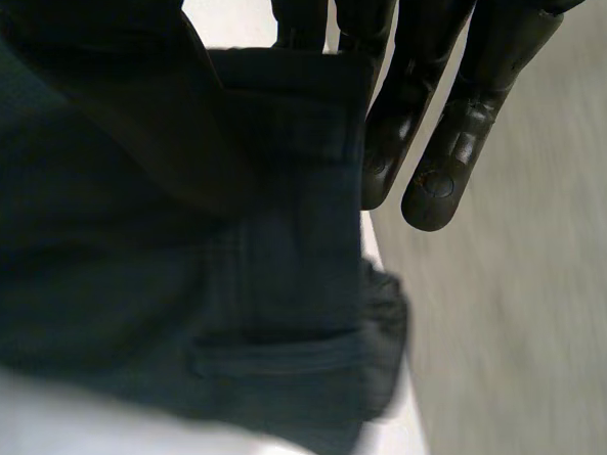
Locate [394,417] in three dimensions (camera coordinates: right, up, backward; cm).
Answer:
(12.5, -26.1, -55.6)

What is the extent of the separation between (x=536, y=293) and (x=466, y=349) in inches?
5.05

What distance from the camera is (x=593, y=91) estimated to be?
1.731 feet

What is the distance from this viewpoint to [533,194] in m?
0.560

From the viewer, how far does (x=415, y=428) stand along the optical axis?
60.8 centimetres

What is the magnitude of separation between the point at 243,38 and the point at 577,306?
54.5 centimetres

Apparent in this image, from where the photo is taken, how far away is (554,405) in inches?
21.25

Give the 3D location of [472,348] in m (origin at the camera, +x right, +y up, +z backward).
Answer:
(0.249, -0.178, -0.595)

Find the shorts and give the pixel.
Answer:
(277, 315)

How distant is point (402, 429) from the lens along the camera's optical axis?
0.567 m

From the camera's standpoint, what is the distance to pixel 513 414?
0.565 metres

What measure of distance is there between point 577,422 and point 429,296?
0.797 ft

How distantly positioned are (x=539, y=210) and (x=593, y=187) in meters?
0.068

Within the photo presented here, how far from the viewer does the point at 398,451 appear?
1.766ft

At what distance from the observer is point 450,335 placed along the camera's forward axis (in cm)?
61.2
